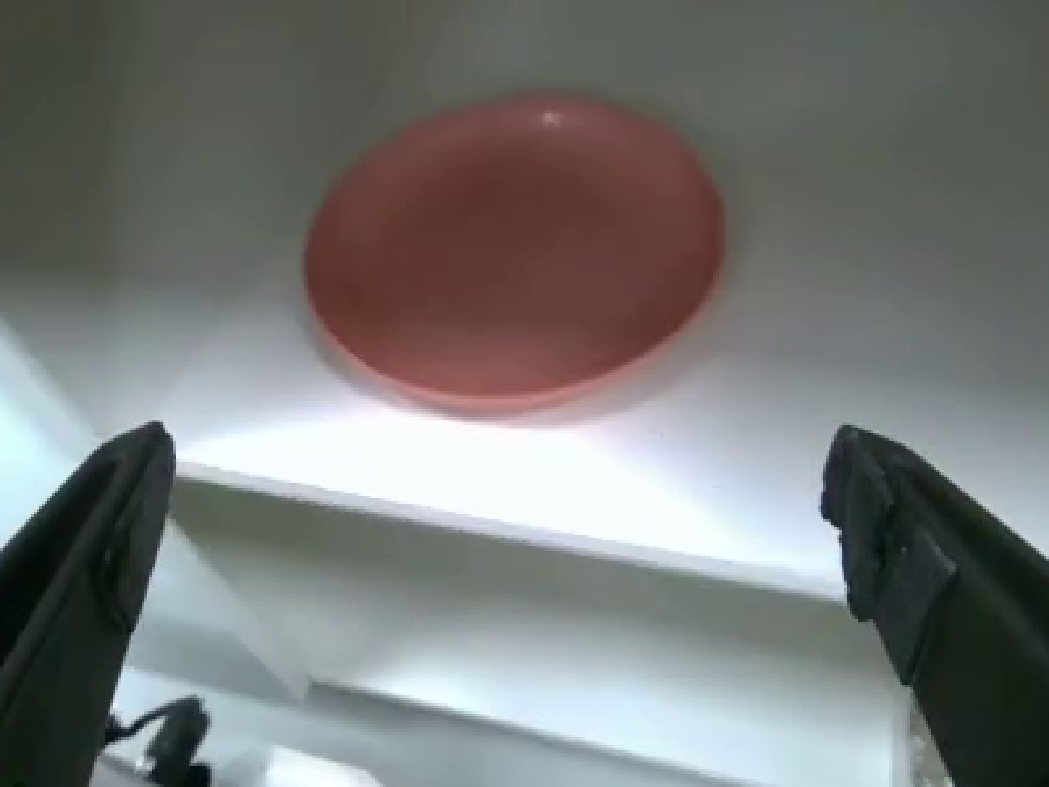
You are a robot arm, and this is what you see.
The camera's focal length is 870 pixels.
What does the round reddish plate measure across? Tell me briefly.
Close to 15.1 cm.

